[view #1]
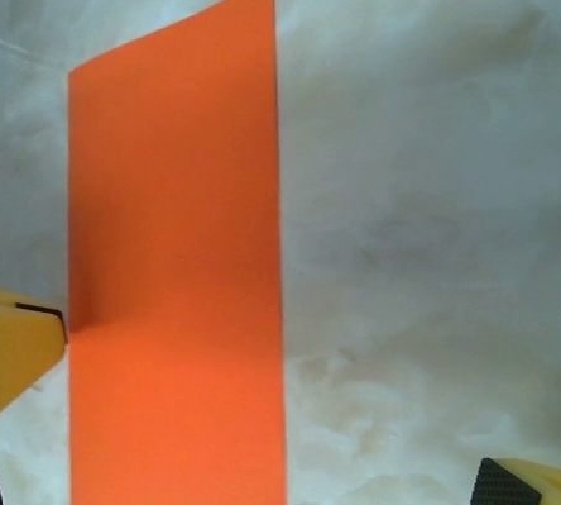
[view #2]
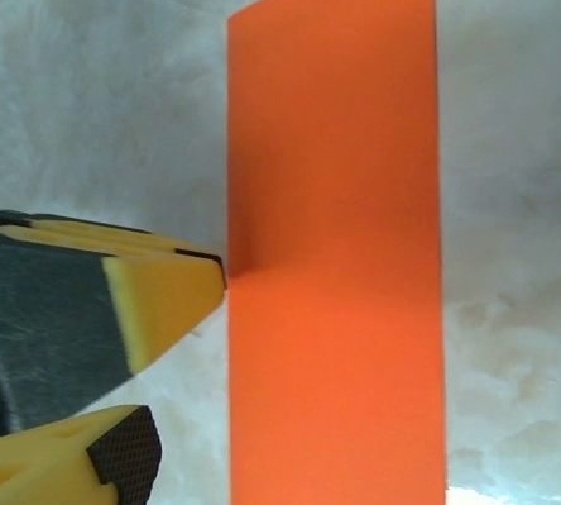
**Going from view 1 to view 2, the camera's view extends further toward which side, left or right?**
left

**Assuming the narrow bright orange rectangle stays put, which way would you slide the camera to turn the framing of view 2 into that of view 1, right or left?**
right

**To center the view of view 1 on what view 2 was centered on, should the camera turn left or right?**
left

